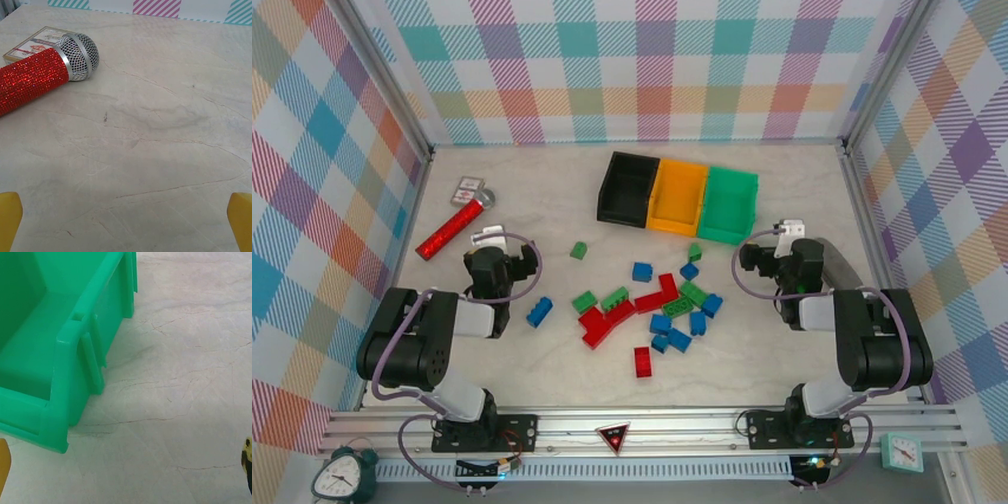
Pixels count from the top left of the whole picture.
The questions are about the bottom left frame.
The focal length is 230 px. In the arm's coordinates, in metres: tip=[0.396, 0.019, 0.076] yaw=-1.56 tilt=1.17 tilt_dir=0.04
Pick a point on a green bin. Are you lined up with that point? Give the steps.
Green bin: at (29, 325)
Going straight down, the gripper lands at: (133, 487)
Error right in the picture ≈ -0.100 m
Error up in the picture ≈ 0.150 m
Picture right, in the arm's axes = (cos(yaw), sin(yaw)) = (cos(-1.56), sin(-1.56)) = (0.011, -1.000)
Picture up, in the arm's axes = (-sin(yaw), cos(yaw)) = (1.000, 0.011)
Move = error right × picture right + error up × picture up = -0.100 × (0.011, -1.000) + 0.150 × (1.000, 0.011) = (0.149, 0.102) m
Goal = tip + move = (0.396, 0.019) + (0.149, 0.102) = (0.545, 0.121) m
Length of the move = √(0.149² + 0.102²) = 0.181 m
Lined up (within 0.02 m)? 0.181 ≥ 0.02, so no
